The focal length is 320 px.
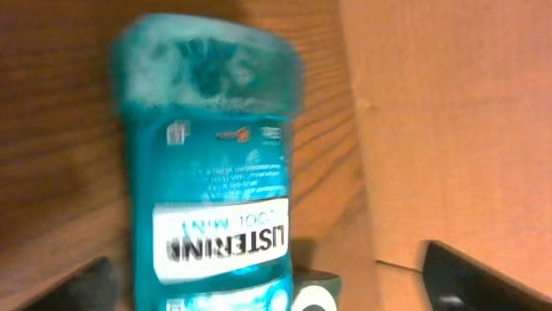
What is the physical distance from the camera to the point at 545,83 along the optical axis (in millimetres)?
200

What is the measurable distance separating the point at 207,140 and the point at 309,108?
12.0cm

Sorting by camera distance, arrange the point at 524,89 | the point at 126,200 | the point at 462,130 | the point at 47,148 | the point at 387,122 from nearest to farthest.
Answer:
1. the point at 47,148
2. the point at 126,200
3. the point at 524,89
4. the point at 462,130
5. the point at 387,122

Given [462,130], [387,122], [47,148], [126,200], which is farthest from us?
[387,122]

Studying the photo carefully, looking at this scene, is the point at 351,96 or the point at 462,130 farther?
the point at 351,96

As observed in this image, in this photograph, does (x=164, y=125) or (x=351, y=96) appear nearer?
(x=164, y=125)

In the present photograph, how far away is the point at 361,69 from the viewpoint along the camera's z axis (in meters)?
0.262

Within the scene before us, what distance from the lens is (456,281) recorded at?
0.077 meters

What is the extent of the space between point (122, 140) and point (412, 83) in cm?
20.5

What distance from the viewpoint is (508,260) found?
0.239 meters

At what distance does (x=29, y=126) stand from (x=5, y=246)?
40 mm

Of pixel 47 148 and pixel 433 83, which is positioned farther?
pixel 433 83

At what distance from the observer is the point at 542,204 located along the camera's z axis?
0.218m

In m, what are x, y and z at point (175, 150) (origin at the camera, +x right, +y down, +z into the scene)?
(-0.036, -0.002, 0.114)

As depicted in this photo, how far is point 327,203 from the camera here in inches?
9.59

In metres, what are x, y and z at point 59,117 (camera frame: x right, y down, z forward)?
(-0.078, -0.014, 0.111)

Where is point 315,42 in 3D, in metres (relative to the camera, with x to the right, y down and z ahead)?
(0.028, -0.081, 0.231)

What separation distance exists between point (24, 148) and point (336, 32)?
221 millimetres

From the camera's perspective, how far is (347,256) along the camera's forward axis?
0.267 meters

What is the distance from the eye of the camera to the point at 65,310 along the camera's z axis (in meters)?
0.057

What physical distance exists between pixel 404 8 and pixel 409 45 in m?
0.025

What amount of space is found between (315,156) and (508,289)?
166mm

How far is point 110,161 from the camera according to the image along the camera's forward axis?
0.125 metres
